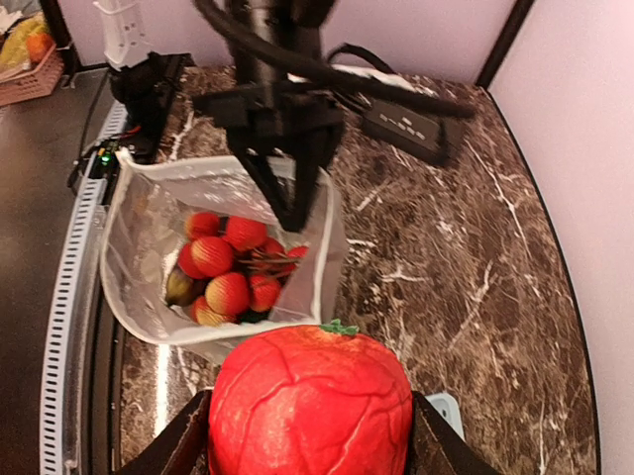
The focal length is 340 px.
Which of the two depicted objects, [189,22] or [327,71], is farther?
[189,22]

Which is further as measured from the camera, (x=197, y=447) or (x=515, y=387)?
(x=515, y=387)

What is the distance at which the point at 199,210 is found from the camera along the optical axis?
10.32 inches

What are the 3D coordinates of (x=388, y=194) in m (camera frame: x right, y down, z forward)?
(0.127, -0.069, 0.520)

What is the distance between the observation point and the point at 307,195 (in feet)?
0.708

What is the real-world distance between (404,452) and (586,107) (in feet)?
2.218

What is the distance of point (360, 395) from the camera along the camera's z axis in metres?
0.069

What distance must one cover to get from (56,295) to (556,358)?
29.87 inches

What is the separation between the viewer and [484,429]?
0.364 meters

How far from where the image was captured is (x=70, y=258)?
0.415m

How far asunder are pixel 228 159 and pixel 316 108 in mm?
83

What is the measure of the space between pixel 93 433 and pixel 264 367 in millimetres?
412

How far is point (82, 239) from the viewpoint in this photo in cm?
43.1

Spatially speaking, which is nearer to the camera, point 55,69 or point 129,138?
point 129,138

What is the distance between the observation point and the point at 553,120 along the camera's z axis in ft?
1.746

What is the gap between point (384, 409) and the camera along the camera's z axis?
0.071 meters

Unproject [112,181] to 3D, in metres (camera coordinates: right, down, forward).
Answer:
(-0.316, -0.092, 0.482)

